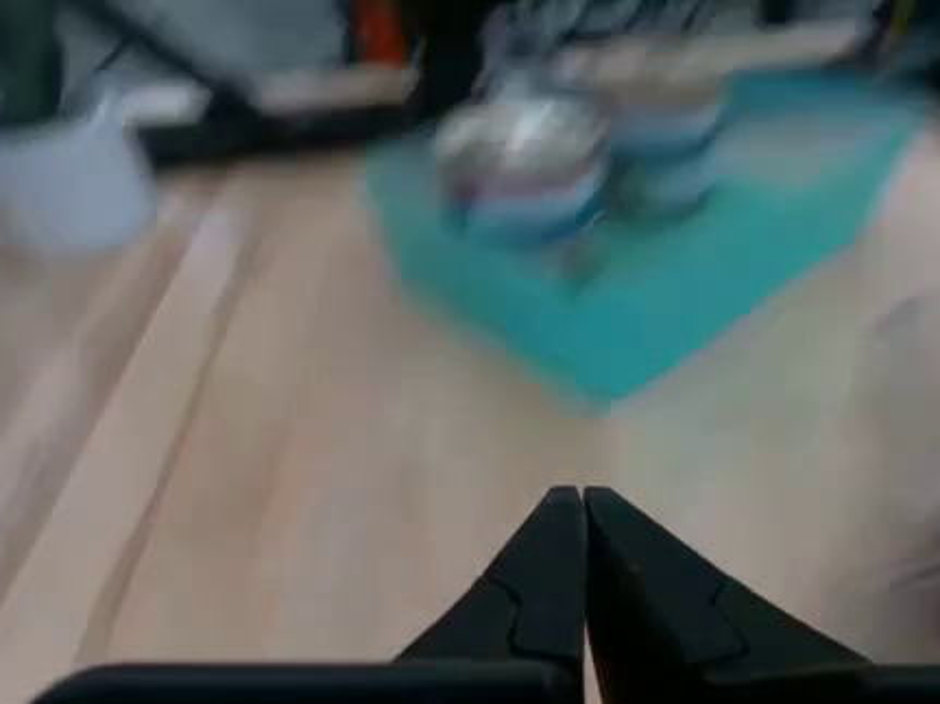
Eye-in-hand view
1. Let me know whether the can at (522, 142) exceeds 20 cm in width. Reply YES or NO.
NO
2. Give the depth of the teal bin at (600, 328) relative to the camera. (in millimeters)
305 mm
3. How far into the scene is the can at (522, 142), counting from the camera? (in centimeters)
34.8 cm
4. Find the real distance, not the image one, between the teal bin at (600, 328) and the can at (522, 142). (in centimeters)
11.0 cm
